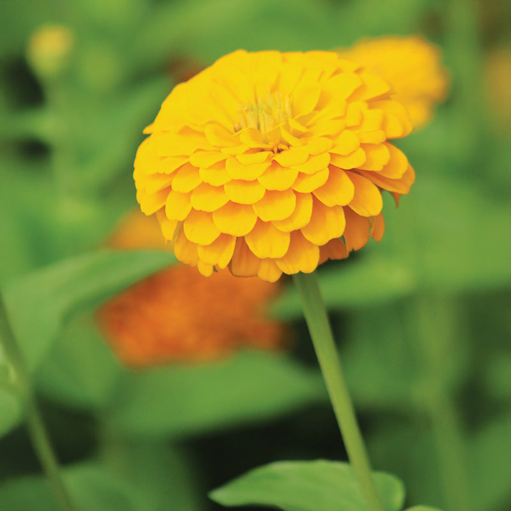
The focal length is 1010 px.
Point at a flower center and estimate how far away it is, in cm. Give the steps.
Position in the image: (266, 115)
Endpoints: (234, 128), (290, 105)
Apparent span = √((290 - 234)² + (128 - 105)²) = 61 px
True span ≈ 1.5 cm
Depth = focal length × true span / apparent span = 1010 × 1.5 / 61 = 24.8 cm
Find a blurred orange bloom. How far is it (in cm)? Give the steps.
Position in the image: (184, 310)
Endpoints: (115, 297), (282, 331)
Apparent span = √((282 - 115)² + (331 - 297)²) = 170 px
True span ≈ 6.5 cm
Depth = focal length × true span / apparent span = 1010 × 6.5 / 170 = 38.6 cm
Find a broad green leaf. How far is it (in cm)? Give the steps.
Position in the image: (211, 395)
Endpoints: (105, 411), (320, 380)
Apparent span = √((320 - 105)² + (411 - 380)²) = 217 px
True span ≈ 7.9 cm
Depth = focal length × true span / apparent span = 1010 × 7.9 / 217 = 36.8 cm
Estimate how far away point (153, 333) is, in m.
0.38
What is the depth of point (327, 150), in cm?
22.6
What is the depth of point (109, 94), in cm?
48.4
